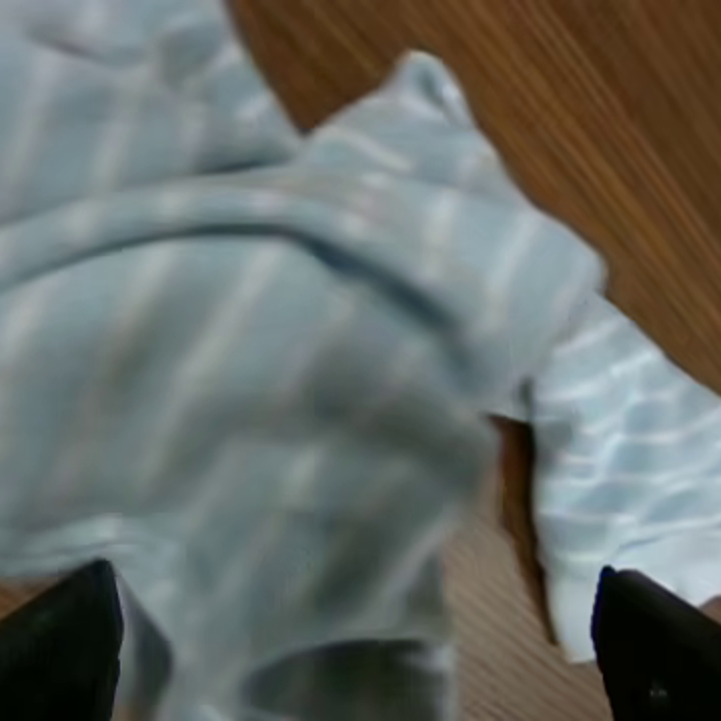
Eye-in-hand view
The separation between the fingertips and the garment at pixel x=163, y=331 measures 5 cm.
